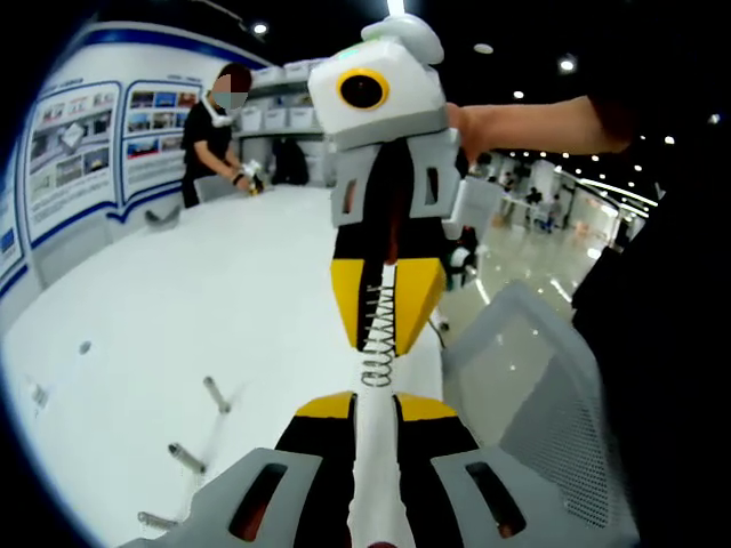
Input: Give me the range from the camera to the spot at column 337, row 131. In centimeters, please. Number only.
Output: 12.8
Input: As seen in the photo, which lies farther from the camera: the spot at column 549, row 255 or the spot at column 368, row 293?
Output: spot at column 549, row 255
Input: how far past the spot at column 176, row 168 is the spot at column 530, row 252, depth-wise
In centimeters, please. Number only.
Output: 185.2
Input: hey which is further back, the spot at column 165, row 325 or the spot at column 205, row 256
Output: spot at column 205, row 256
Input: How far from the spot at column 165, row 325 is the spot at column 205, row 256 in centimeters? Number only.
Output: 28.7
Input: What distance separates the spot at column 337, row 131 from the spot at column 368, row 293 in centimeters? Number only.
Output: 9.9
